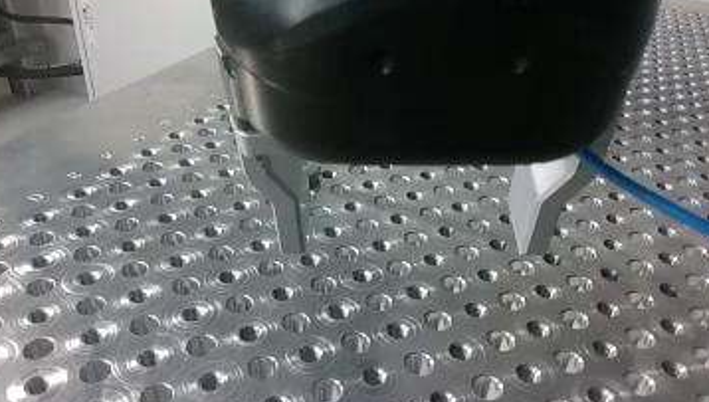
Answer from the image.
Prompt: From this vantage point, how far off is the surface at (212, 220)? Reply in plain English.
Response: The depth is 9.1 in.

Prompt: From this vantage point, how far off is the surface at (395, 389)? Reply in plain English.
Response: The depth is 6.5 in.

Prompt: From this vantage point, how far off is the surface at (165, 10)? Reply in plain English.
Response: The depth is 58.6 in.

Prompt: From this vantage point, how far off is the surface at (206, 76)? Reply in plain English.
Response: The depth is 14.1 in.

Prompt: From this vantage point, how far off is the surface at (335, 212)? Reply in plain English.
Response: The depth is 9.5 in.

